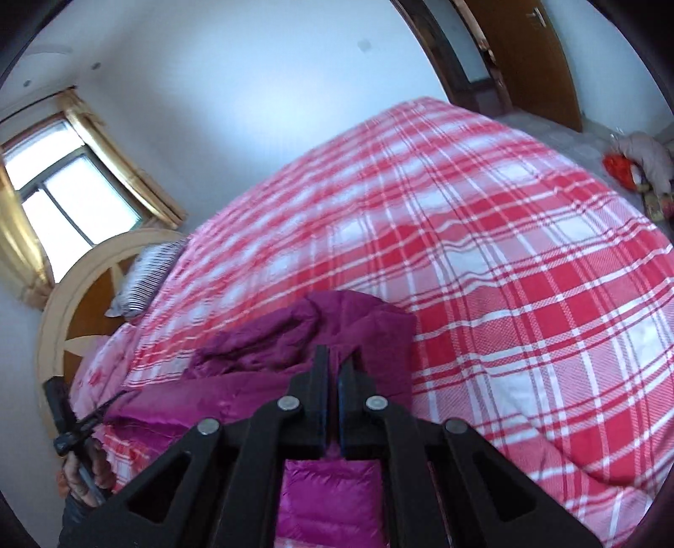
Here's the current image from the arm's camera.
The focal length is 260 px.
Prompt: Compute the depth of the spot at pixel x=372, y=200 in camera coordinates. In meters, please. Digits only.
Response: 0.492

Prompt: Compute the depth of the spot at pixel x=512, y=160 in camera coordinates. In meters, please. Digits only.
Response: 0.330

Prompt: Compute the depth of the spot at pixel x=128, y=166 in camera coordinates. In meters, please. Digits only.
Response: 1.340

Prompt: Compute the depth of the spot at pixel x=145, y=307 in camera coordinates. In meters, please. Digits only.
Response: 1.051

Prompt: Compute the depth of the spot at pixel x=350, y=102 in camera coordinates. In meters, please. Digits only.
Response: 1.662

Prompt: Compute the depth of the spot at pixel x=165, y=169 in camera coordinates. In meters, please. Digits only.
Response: 1.935

